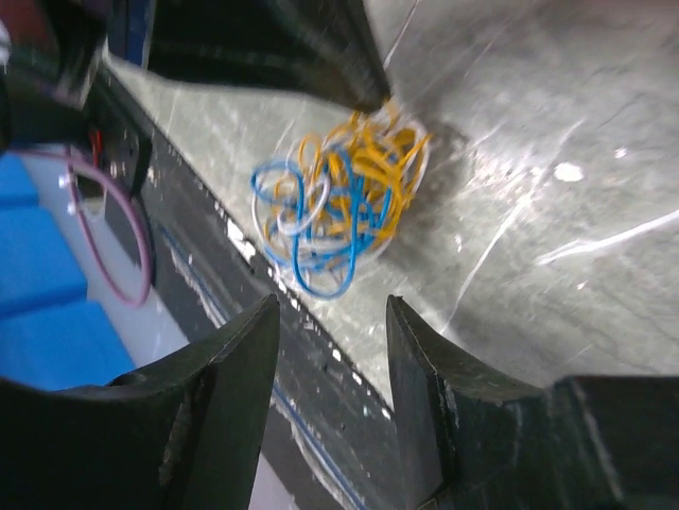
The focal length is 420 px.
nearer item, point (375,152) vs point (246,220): point (375,152)
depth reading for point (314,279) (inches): 8.8
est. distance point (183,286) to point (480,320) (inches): 9.0
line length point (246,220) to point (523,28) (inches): 6.9
